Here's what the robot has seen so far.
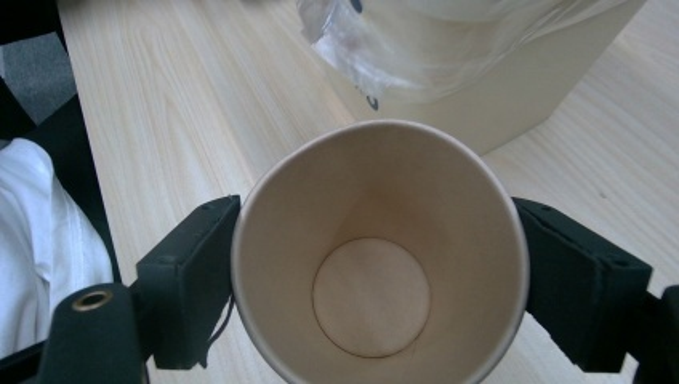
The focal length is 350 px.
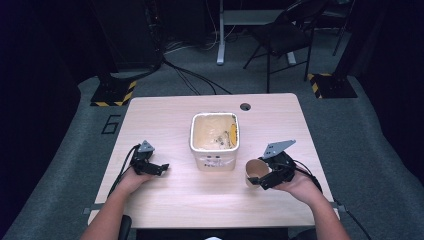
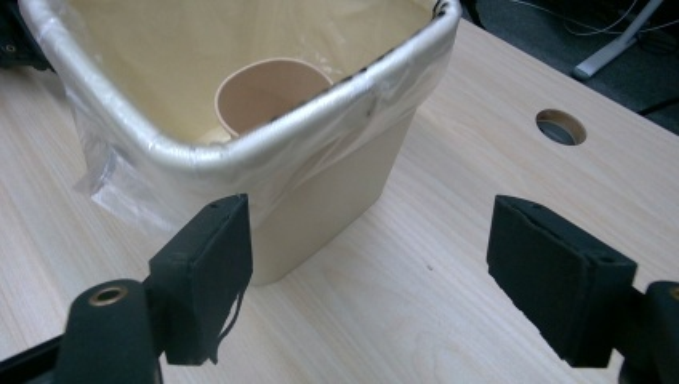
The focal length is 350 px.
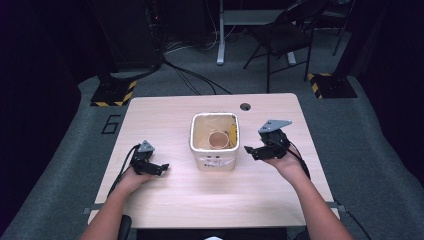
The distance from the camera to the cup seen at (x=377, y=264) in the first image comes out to 15.2 centimetres.
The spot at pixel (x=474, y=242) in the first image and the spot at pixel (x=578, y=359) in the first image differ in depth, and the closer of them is the spot at pixel (x=578, y=359) in the first image.
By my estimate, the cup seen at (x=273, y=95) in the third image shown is 24.4 centimetres from the camera.
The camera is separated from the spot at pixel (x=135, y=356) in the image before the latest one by 4.8 centimetres.
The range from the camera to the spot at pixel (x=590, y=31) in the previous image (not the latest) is 163.3 centimetres.
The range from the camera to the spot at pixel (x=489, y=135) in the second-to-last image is 33.0 centimetres.
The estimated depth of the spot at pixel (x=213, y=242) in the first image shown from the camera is 7.6 centimetres.
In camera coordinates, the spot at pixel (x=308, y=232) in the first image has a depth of 12.1 centimetres.
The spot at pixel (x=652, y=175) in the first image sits 23.1 centimetres from the camera.
